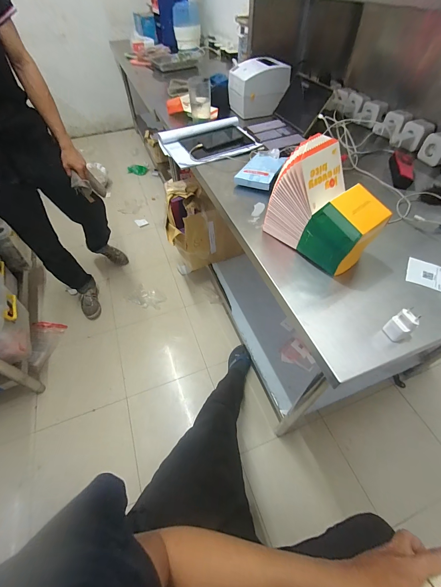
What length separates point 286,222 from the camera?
0.607 m

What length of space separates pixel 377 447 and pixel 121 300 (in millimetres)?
1462

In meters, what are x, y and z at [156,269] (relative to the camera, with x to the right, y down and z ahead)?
(-0.419, -0.156, 1.707)

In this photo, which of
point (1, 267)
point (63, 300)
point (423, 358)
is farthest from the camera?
point (63, 300)

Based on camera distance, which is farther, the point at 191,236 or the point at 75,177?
the point at 191,236

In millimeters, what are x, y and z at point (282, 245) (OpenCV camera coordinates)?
(154, -119, 648)

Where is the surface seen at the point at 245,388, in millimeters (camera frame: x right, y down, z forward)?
(121, 451, 1235)

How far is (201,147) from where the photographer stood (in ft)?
3.093

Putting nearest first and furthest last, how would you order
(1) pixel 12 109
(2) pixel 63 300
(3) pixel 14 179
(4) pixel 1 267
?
1. (1) pixel 12 109
2. (3) pixel 14 179
3. (4) pixel 1 267
4. (2) pixel 63 300

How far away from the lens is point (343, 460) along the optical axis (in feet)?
3.578

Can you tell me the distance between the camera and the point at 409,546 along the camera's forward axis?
0.333 meters

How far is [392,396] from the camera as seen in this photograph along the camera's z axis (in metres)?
1.202

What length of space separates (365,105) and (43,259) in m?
1.580

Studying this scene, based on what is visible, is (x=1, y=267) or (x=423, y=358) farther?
(x=1, y=267)

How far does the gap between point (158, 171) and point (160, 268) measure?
1.081 metres

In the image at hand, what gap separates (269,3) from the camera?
111.4 centimetres

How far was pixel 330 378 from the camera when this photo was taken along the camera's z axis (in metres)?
0.464

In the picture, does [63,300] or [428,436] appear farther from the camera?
[63,300]

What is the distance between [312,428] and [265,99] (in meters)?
1.425

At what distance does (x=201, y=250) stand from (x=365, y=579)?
4.032 feet

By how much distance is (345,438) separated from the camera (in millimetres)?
1128

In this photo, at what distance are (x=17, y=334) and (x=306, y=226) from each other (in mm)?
1205

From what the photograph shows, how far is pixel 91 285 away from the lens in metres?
1.581
